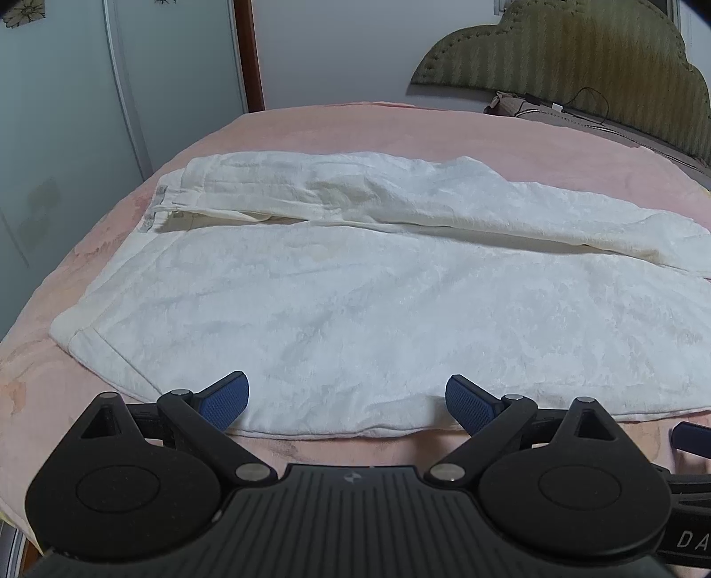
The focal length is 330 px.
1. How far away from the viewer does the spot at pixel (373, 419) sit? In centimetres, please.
16.5 centimetres
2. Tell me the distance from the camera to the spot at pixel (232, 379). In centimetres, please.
13.1 centimetres
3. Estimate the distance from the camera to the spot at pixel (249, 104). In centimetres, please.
137.2 centimetres
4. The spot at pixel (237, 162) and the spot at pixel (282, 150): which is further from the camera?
The spot at pixel (282, 150)
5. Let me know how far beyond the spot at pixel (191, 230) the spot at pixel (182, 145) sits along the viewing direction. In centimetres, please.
62.9 centimetres
